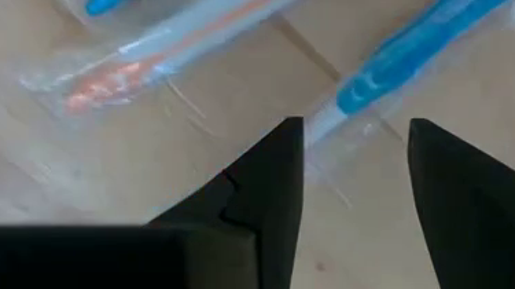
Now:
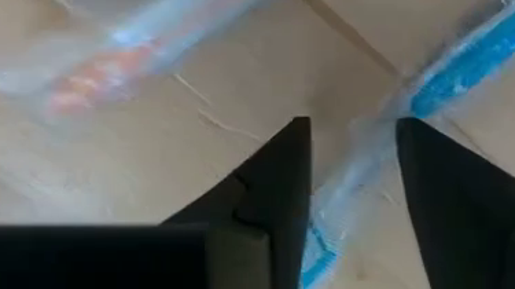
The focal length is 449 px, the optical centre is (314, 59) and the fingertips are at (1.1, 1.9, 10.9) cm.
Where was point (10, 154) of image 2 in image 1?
[26, 145]
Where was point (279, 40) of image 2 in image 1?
[260, 62]
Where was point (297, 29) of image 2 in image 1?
[273, 55]
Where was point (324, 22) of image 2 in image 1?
[298, 49]
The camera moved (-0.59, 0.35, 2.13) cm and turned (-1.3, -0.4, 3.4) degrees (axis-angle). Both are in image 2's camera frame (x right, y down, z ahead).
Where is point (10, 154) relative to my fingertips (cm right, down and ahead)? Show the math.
Same point in image 1: (26, 145)
Lens distortion: small
Corrected for the turn = (26, 145) rotated by (1.3, 0.4, -3.4) degrees = (37, 151)
Disparity in x = 37 - 10 = 27 px
Pixels from centre = 37 - 314 = -277 px
Depth = (focal length * move right - pixels from centre * move ahead) / disparity = (449 * (-0.59) - (-277) * 2.13) / 27 = (-264.91 - (-590.01)) / 27 = 325.1 / 27 = 12.0 cm
Right of the camera = (x - centre x) * depth / focal length = (10 - 314) * 12.0 / 449 = -8.1 cm
Down from the camera = (y - centre y) * depth / focal length = (154 - 59) * 12.0 / 449 = 2.5 cm
Offset = (right, down, depth) - fingertips = (-8.1, 2.5, 12.0) - (1.1, 1.9, 10.9) = (-9.2, 0.6, 1.1) cm
Would the fingertips close on that exact spot? no
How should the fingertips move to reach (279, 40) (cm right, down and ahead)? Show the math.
Same point in image 1: (260, 62)
Lens distortion: small
Corrected for the turn = (260, 62) rotated by (1.3, 0.4, -3.4) degrees = (263, 55)
Disparity in x = 263 - 279 = -16 px
Pixels from centre = 263 - 314 = -51 px
Depth = (focal length * move right - pixels from centre * move ahead) / disparity = (449 * (-0.59) - (-51) * 2.13) / (-16) = (-264.91 - (-108.63)) / (-16) = -156.28 / (-16) = 9.8 cm
Right of the camera = (x - centre x) * depth / focal length = (279 - 314) * 9.8 / 449 = -0.8 cm
Down from the camera = (y - centre y) * depth / focal length = (40 - 59) * 9.8 / 449 = -0.4 cm
Offset = (right, down, depth) - fingertips = (-0.8, -0.4, 9.8) - (1.1, 1.9, 10.9) = (-1.9, -2.3, -1.1) cm
Would the fingertips close on that exact spot? no
